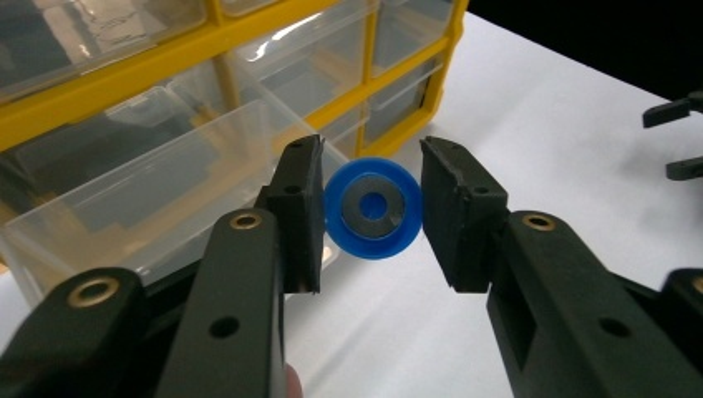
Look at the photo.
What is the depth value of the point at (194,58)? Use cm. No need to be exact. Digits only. 17
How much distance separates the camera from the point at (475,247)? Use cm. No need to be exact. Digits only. 9
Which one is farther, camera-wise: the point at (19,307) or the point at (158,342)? point at (19,307)
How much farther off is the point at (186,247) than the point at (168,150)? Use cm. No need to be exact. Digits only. 5
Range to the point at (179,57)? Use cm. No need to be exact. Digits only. 17
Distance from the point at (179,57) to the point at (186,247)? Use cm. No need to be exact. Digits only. 13
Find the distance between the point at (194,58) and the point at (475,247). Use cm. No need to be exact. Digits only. 16
